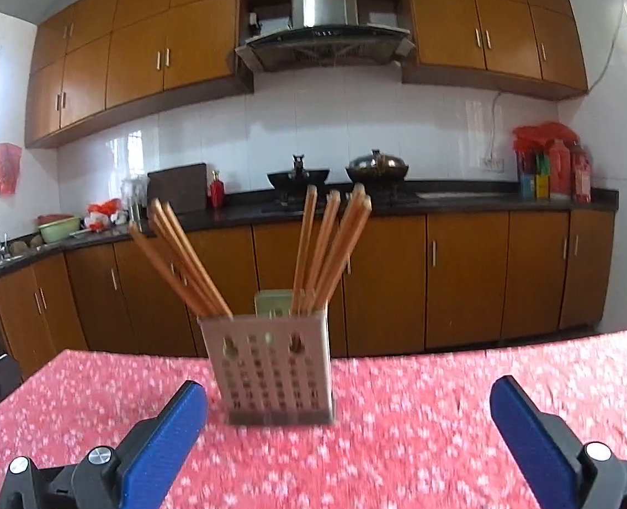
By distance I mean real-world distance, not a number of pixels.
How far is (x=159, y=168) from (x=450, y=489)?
225.4 cm

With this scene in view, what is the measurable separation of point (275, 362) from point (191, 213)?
1752 mm

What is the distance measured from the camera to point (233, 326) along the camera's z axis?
33.0 cm

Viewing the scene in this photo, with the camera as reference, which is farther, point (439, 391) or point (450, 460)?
point (439, 391)

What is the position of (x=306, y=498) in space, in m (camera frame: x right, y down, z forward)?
(-0.012, 0.220, 0.252)

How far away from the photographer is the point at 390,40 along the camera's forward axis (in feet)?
4.693

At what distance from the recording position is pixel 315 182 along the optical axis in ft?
5.420

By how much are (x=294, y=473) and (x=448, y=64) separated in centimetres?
182.5

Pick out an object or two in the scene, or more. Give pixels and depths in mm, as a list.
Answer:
- holder [276, 373]: 348 mm

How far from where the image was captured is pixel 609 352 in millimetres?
395

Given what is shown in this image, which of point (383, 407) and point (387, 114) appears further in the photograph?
point (387, 114)

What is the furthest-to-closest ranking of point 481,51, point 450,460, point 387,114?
1. point 387,114
2. point 481,51
3. point 450,460

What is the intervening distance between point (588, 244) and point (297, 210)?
1.534 m

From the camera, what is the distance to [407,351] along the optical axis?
5.183 ft

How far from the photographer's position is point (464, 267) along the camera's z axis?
1470 millimetres

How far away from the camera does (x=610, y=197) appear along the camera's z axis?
1.361 metres

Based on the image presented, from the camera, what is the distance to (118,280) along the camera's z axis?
1.564m

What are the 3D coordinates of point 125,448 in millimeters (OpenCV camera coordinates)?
(-51, 49, 68)
